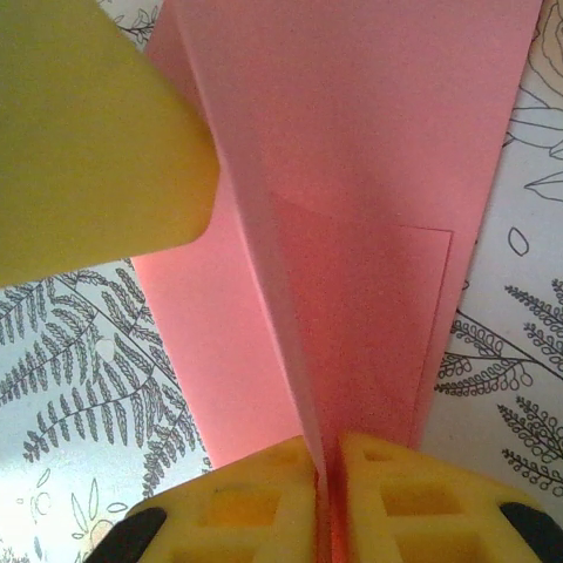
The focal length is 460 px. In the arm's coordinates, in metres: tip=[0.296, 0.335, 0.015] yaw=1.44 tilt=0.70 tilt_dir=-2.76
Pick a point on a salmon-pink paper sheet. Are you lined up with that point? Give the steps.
Salmon-pink paper sheet: at (358, 114)
Going straight down, the gripper lands at: (333, 454)
Error right in the image ~ 0.009 m
Error up in the image ~ 0.072 m
Image right, in the arm's axes = (cos(yaw), sin(yaw)) = (cos(1.44), sin(1.44)) = (0.130, 0.991)
Image up, in the arm's axes = (-sin(yaw), cos(yaw)) = (-0.991, 0.130)
Move = error right * image right + error up * image up = 0.009 * (0.130, 0.991) + 0.072 * (-0.991, 0.130) = (-0.070, 0.018) m
Goal = tip + move = (0.296, 0.335) + (-0.070, 0.018) = (0.226, 0.353) m
Distance to move = sqrt((-0.070)**2 + 0.018**2) = 0.072 m
Lined up (within 0.02 m)? 0.072 >= 0.02, so no
